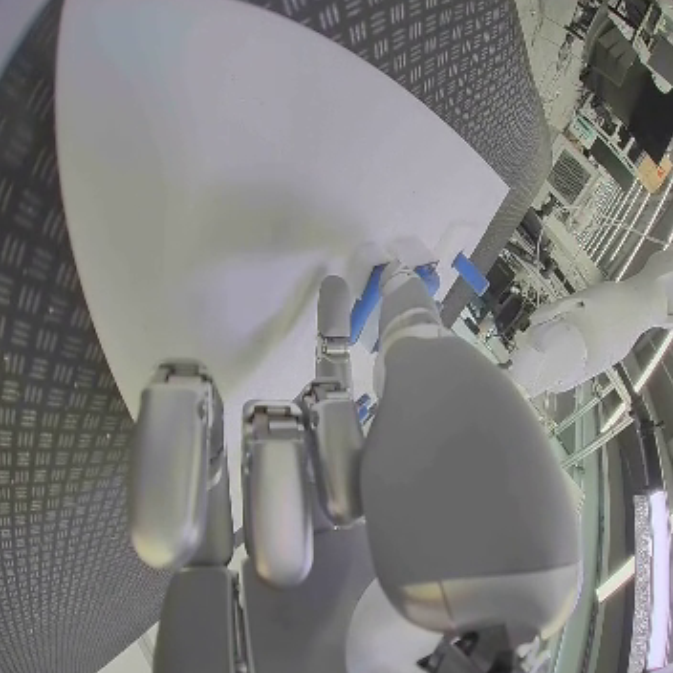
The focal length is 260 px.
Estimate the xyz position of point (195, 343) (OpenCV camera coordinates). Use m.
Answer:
(-0.054, 0.001, 0.092)

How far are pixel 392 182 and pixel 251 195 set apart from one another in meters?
0.072

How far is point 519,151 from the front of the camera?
0.214 metres

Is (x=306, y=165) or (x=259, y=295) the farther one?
(x=259, y=295)

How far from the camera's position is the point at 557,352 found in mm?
288

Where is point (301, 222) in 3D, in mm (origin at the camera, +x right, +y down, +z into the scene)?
(-14, -35, 96)

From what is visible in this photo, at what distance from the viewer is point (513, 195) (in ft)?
1.014

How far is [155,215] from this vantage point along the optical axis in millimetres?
57

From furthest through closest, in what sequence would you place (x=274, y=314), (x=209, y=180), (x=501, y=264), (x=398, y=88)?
(x=501, y=264) > (x=274, y=314) > (x=398, y=88) > (x=209, y=180)

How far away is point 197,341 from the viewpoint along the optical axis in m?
0.092

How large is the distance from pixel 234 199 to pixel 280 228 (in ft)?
0.071

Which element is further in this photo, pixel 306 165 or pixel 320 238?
pixel 320 238

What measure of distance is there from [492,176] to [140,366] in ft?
0.931

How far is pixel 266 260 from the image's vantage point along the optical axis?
95mm

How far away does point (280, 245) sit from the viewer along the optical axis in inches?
3.76

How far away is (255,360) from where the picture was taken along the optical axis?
0.126 m

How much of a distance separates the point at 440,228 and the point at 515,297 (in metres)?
1.790

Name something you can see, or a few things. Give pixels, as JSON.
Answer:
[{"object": "bar", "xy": [368, 304]}]
